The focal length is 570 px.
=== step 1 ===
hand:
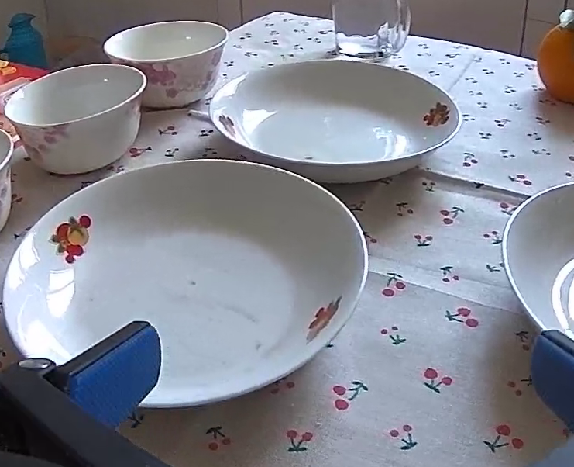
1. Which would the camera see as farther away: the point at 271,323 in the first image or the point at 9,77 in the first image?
the point at 9,77 in the first image
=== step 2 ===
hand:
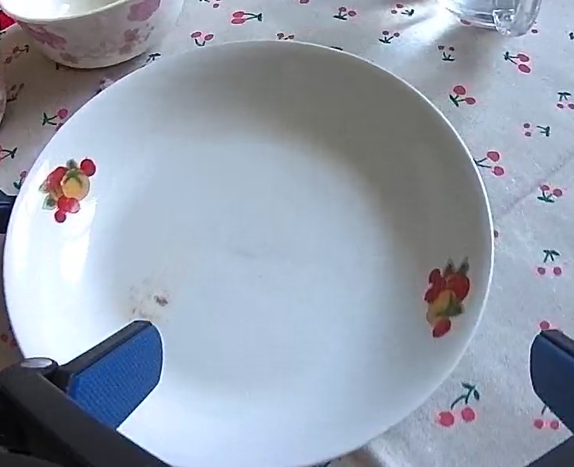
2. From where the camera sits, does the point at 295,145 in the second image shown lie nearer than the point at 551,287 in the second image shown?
nope
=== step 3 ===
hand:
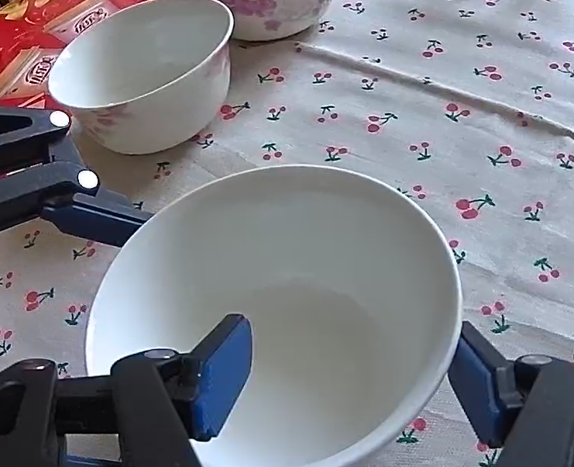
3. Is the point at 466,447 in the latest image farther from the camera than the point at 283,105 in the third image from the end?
nope
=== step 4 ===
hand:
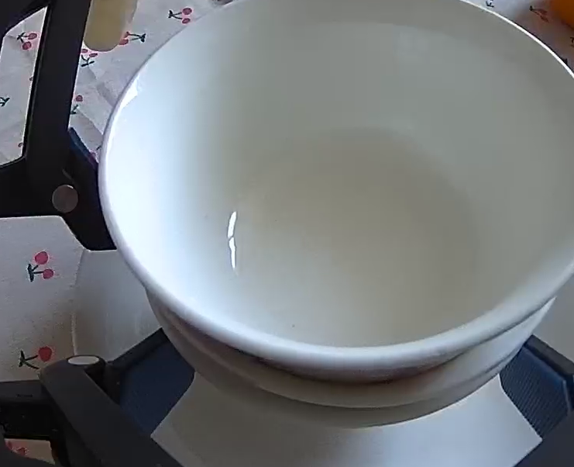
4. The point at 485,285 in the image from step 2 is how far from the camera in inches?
7.2 in
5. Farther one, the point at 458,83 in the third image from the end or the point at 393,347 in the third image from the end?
the point at 458,83 in the third image from the end
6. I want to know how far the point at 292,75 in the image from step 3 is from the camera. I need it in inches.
13.5 in
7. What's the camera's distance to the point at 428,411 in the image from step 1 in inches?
9.4 in
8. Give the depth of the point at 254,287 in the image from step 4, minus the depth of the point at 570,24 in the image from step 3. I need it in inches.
-7.5 in
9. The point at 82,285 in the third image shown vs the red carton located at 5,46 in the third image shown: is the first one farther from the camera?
nope
